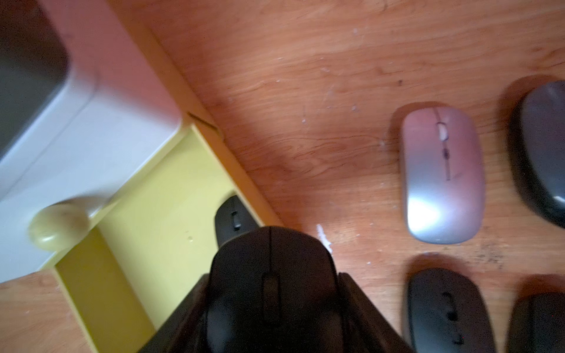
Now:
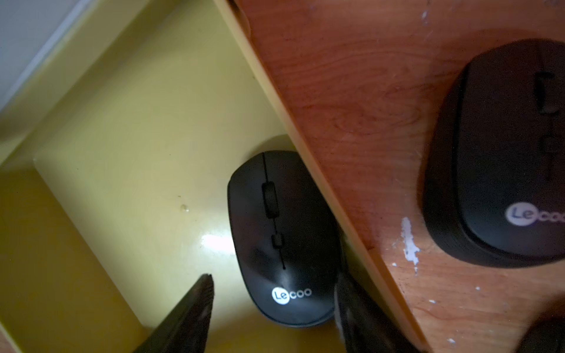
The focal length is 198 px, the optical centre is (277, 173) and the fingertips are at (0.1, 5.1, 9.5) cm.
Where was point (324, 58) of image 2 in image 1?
[261, 144]
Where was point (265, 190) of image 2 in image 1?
[233, 216]
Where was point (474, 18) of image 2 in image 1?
[326, 119]
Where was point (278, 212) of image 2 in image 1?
[240, 227]
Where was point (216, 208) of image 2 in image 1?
[208, 233]
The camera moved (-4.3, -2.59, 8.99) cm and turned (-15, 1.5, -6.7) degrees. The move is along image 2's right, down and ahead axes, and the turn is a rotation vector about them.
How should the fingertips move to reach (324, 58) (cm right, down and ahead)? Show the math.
Match in image 1: (261, 144)
Lens distortion: small
With the camera's turn undone = (261, 144) rotated by (15, -1.5, 6.7) degrees = (261, 85)
Disparity in x = 261 - 324 = -63 px
Pixels from centre = 261 - 277 = -16 px
Depth = (focal length * move right - pixels from centre * move ahead) / disparity = (198 * (-4.3) - (-16) * 8.99) / (-63) = (-851.4 - (-143.84)) / (-63) = -707.56 / (-63) = 11.2 cm
Right of the camera: about 2.7 cm
Down from the camera: about -6.0 cm
From the fingertips = (right, down, depth) - fingertips = (2.7, -6.0, 11.2) - (0.1, 5.1, 9.5) = (2.6, -11.1, 1.7) cm
Between the fingers? no
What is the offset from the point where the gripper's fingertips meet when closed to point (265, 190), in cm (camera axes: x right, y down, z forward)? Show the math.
Match in image 1: (233, 216)
Lens distortion: small
With the camera's turn undone = (233, 216) rotated by (15, -1.5, 6.7) degrees = (227, 158)
Disparity in x = 227 - 265 = -38 px
Pixels from centre = 227 - 277 = -50 px
Depth = (focal length * move right - pixels from centre * move ahead) / disparity = (198 * (-4.3) - (-50) * 8.99) / (-38) = (-851.4 - (-449.5)) / (-38) = -401.9 / (-38) = 10.6 cm
Right of the camera = (x - centre x) * depth / focal length = (265 - 277) * 10.6 / 198 = -0.6 cm
Down from the camera = (y - centre y) * depth / focal length = (190 - 173) * 10.6 / 198 = 0.9 cm
From the fingertips = (right, down, depth) - fingertips = (-0.6, 0.9, 10.6) - (0.1, 5.1, 9.5) = (-0.7, -4.2, 1.1) cm
Between the fingers? no
